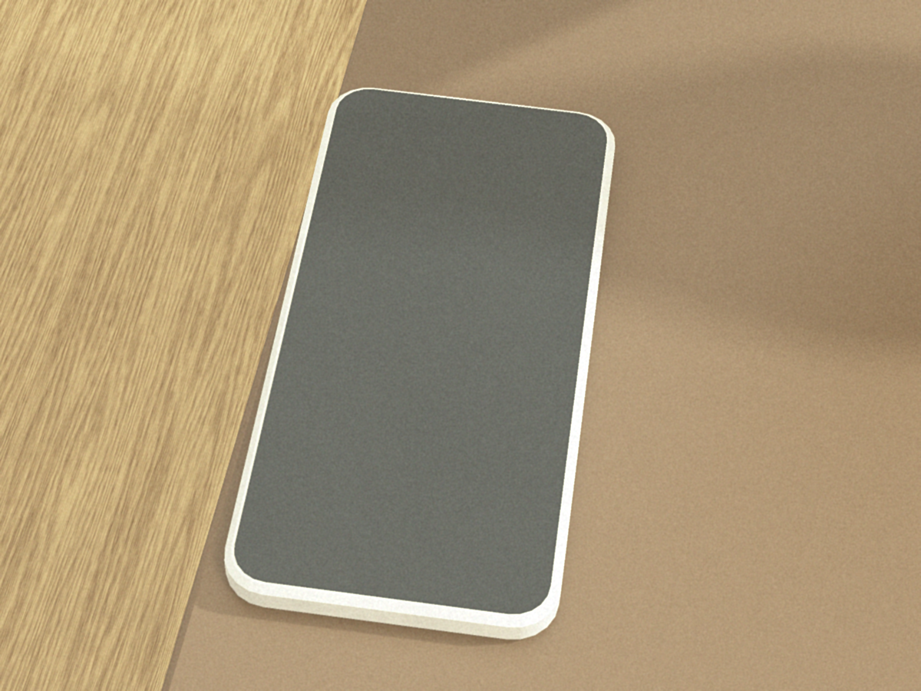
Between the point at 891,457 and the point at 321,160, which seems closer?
the point at 891,457

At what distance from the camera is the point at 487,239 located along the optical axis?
1.610ft

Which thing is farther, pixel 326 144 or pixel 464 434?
pixel 326 144

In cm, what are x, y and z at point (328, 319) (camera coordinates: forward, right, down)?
(47.5, -3.0, -0.6)

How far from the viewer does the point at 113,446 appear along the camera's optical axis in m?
1.571

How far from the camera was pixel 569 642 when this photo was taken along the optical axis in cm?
43.7

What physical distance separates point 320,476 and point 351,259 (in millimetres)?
60

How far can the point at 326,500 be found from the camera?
446 millimetres

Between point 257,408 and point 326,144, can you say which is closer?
point 257,408

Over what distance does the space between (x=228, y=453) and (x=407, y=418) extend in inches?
44.23

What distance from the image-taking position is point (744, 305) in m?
0.492

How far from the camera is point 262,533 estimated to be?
44.1 centimetres

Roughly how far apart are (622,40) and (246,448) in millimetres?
155

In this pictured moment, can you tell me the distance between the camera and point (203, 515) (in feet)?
5.041

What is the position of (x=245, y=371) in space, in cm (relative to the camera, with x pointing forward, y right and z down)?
(161.6, -16.3, 2.0)

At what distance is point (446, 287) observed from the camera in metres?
0.482

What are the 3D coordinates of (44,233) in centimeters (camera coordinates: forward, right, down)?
(169.2, -33.0, -8.9)

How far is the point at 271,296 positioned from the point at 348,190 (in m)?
1.168

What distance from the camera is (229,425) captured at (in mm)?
1585

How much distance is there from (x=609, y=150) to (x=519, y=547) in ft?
0.375

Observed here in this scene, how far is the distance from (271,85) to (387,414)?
1365mm
